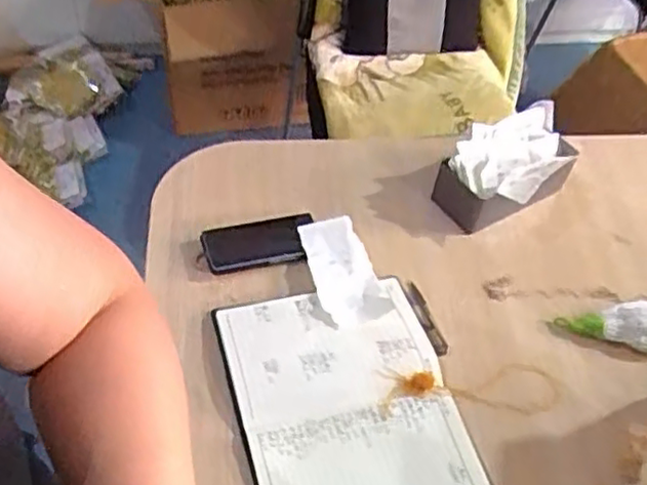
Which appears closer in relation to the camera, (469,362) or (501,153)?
(469,362)

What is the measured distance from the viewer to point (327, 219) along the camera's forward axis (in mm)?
980

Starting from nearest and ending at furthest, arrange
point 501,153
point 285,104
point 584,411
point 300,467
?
point 300,467, point 584,411, point 501,153, point 285,104

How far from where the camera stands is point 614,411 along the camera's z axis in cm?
83.7

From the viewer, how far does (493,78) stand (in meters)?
1.67

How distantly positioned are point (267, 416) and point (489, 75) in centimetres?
115.5

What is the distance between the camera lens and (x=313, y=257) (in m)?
0.93

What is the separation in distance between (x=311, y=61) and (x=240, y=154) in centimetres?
68.7

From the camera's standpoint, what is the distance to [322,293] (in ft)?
2.94

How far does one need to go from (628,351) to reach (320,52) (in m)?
1.02

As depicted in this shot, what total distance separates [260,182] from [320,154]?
0.342 ft

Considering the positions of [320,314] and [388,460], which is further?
[320,314]

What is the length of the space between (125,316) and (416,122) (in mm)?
1220

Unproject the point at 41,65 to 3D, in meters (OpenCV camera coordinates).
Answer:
(-0.928, -0.582, 2.252)

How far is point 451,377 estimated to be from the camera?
851mm

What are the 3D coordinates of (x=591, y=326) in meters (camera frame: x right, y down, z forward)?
(0.335, 0.109, 0.909)

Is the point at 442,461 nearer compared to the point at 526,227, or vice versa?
the point at 442,461

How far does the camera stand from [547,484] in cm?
76.4

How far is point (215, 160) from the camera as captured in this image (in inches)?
41.95

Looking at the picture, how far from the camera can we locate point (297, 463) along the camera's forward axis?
751 millimetres

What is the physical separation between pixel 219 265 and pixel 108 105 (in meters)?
1.33

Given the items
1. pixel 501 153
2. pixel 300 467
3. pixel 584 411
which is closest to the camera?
pixel 300 467

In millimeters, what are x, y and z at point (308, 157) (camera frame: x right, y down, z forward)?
(-26, -127, 1068)
